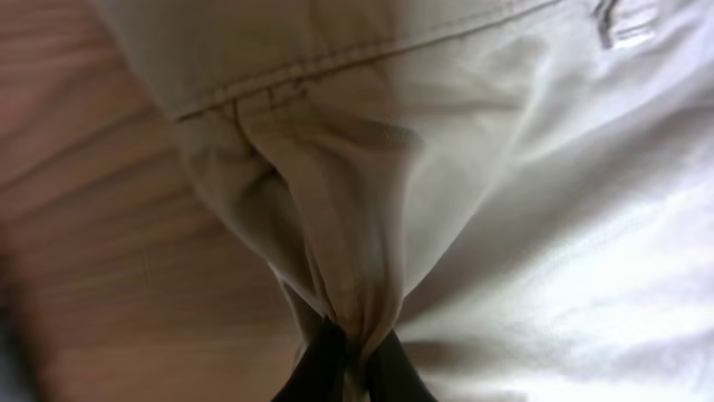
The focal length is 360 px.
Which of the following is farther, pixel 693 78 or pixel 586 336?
pixel 586 336

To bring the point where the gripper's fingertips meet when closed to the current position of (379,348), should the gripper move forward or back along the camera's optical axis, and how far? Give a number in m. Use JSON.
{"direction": "back", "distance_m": 0.023}

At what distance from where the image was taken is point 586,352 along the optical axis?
17.6 centimetres

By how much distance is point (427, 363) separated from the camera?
7.10 inches

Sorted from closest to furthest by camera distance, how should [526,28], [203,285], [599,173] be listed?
[526,28]
[599,173]
[203,285]

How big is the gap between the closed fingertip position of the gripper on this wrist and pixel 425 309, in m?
0.073

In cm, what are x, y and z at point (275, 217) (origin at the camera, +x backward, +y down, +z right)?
(-13.4, 0.6, -3.1)

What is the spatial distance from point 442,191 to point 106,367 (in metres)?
0.187

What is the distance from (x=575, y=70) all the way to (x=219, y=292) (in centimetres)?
15.7

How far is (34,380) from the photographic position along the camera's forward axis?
183 millimetres

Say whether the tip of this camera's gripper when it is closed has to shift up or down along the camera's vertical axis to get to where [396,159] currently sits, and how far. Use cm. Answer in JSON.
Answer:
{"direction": "up", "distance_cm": 4.8}

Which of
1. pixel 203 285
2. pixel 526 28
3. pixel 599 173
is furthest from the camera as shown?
pixel 203 285

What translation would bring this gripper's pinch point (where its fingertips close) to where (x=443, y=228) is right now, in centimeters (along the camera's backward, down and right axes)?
(-4.4, -2.4, 3.4)

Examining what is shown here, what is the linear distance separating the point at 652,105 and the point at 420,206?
8.4 cm

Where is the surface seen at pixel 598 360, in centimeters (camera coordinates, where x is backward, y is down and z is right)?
(-17.8, 7.9, 11.9)

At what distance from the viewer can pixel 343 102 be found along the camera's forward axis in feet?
0.378

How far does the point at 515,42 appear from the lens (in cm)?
10.7

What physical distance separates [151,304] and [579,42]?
191mm

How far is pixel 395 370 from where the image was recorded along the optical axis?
0.209 ft

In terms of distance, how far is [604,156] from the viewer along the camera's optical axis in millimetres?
128

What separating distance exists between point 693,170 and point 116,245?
0.717 feet

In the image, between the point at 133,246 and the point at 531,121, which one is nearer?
the point at 531,121

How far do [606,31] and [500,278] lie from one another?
9.4 centimetres

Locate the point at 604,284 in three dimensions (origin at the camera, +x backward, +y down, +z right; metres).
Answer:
(-0.156, 0.036, 0.107)

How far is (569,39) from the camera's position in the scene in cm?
10.8

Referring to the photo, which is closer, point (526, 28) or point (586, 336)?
point (526, 28)

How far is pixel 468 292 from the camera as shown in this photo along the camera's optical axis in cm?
15.3
